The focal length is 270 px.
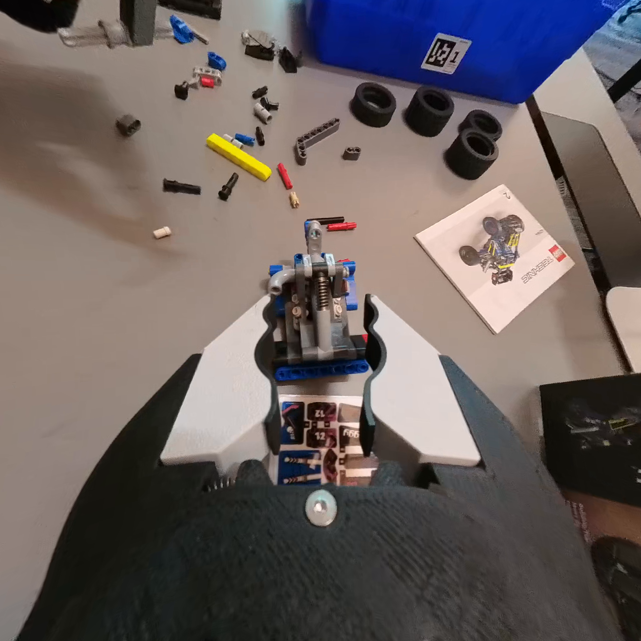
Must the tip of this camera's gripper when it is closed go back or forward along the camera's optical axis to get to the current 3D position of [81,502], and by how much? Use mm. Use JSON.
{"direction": "back", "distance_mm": 99}

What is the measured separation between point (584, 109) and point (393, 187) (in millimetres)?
371

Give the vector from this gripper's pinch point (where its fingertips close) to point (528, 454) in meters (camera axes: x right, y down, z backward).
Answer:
(0.048, 0.046, 0.090)

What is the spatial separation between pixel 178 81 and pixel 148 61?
0.031 m

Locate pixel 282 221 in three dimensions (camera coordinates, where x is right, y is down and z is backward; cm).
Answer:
(-2.9, -7.7, -20.9)

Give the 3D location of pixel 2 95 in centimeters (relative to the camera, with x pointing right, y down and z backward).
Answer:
(-22.5, -15.9, -19.0)

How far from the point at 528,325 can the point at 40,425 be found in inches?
13.21

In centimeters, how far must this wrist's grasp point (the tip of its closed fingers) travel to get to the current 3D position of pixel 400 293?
8.5

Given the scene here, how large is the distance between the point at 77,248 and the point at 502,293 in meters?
0.315

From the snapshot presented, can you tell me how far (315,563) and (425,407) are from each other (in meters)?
0.045

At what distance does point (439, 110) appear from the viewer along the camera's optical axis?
282 mm

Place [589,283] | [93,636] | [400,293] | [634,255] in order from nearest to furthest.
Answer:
[93,636]
[400,293]
[589,283]
[634,255]

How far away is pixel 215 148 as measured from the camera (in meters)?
0.212

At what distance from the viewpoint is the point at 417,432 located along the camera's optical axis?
0.067m

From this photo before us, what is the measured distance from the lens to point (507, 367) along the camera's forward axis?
0.689 feet

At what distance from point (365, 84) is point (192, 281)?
256 mm

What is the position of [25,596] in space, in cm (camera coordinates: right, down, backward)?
(-12.7, 11.9, -11.6)

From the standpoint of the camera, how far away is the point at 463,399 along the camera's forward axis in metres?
0.076

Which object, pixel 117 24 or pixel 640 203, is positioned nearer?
pixel 117 24

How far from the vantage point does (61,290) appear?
158 millimetres

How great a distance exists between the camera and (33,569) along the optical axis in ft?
0.391

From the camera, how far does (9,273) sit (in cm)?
15.5

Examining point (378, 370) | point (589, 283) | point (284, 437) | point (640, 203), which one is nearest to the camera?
point (378, 370)

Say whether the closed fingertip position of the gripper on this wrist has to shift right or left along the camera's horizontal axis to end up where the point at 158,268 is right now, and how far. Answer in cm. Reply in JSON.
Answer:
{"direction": "left", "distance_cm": 10.6}

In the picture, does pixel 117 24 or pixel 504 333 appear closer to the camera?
pixel 117 24

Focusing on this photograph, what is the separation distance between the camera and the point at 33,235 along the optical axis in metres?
0.165

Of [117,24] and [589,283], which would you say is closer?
[117,24]
